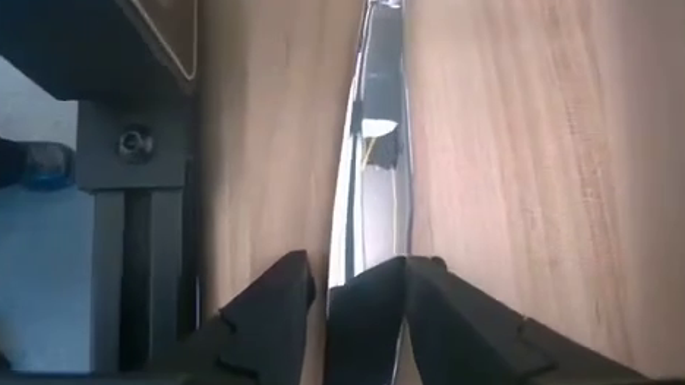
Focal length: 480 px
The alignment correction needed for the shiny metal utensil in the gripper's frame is 3 millimeters right and 18 millimeters up.
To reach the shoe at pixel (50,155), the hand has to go left.
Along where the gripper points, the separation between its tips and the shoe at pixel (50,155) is 8 millimeters.
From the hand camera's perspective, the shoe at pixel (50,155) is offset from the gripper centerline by 30 millimeters up.
